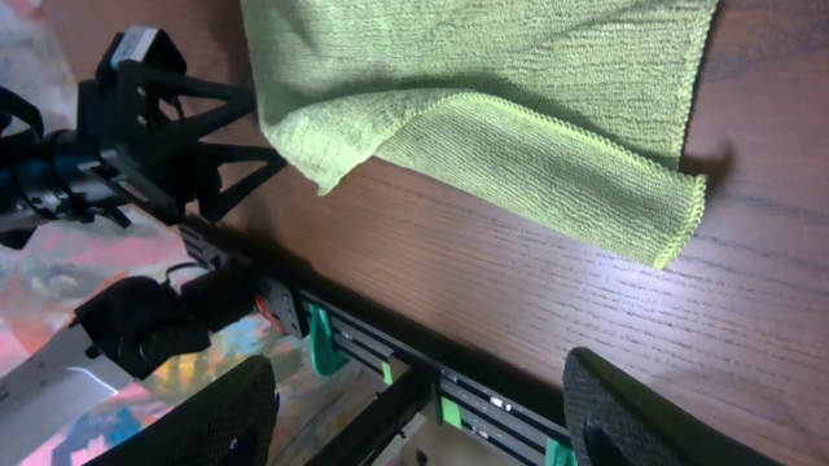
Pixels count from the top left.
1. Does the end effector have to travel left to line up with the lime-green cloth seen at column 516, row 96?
no
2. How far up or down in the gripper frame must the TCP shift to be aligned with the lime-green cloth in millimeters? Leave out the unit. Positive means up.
+46
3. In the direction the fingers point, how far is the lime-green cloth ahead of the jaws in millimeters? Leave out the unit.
138
